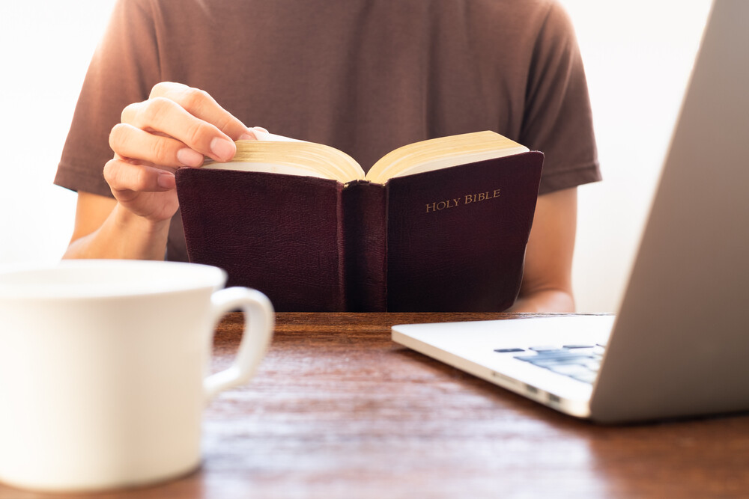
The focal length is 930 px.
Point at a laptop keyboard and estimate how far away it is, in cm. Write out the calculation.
Pixel: (564, 359)
Opposite edges: (494, 351), (600, 363)
Apparent size = sqrt((600 - 494)^2 + (363 - 351)^2) = 107 px
True size: about 5.0 cm
Depth = focal length * true size / apparent size = 930 * 5.0 / 107 = 43.5 cm
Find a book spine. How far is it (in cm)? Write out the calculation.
Pixel: (365, 246)
Opposite edges: (362, 182), (367, 310)
Apparent size = sqrt((367 - 362)^2 + (310 - 182)^2) = 128 px
True size: about 8.7 cm
Depth = focal length * true size / apparent size = 930 * 8.7 / 128 = 63.2 cm
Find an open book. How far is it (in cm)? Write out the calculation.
Pixel: (368, 221)
Opposite edges: (182, 218), (529, 224)
Apparent size = sqrt((529 - 182)^2 + (224 - 218)^2) = 347 px
True size: about 23.6 cm
Depth = focal length * true size / apparent size = 930 * 23.6 / 347 = 63.3 cm
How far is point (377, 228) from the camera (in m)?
0.618
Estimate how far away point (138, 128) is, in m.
0.669
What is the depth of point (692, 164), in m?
0.359
